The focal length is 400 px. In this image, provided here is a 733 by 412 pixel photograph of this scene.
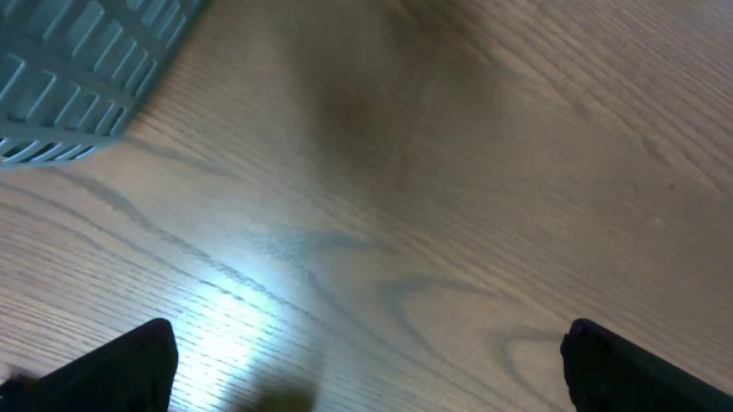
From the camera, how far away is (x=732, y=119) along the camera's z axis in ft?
1.280

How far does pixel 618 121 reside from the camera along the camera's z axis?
37.2 cm

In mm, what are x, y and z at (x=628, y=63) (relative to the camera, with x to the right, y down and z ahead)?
(247, -134, 372)

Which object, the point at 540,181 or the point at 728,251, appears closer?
the point at 540,181

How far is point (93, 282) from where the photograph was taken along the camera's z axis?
12.18 inches

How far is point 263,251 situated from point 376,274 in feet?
0.312

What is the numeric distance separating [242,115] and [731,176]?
0.467m

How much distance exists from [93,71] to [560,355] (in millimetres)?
414

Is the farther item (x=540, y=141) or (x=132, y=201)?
(x=540, y=141)

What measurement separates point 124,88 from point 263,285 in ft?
0.568

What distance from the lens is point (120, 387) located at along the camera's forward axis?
3.13 inches

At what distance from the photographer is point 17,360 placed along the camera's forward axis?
0.995 feet

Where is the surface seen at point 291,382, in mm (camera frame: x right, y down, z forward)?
(-63, 147, 334)

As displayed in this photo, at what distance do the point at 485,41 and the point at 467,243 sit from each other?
0.585 ft

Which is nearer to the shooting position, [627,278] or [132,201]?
[132,201]

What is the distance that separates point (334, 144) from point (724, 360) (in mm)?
437

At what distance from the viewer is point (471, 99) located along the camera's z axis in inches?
13.78

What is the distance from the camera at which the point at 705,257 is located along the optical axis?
0.389 meters

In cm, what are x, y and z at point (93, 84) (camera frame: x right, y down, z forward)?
(-14.3, -6.3, 20.7)

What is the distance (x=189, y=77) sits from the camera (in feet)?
1.034

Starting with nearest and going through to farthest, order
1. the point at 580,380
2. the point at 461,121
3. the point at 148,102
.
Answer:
the point at 580,380, the point at 148,102, the point at 461,121

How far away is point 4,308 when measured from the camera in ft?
0.987

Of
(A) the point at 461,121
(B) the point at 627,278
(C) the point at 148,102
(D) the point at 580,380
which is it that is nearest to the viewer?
(D) the point at 580,380
